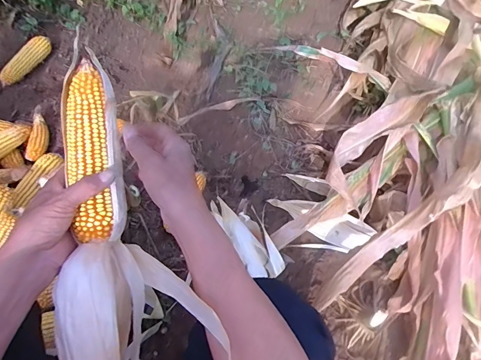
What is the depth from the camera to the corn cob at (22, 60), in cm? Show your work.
Edges: (1, 85), (48, 38)
Actual span across the line of sight ≈ 21.1 cm
Apparent span = √((48 − 1)² + (85 − 38)²) = 66 px
Focal length ≈ 350 px
Distance from the camera = focal length × actual span ÷ apparent span = 350 × 21.1 ÷ 66 = 111.9 cm
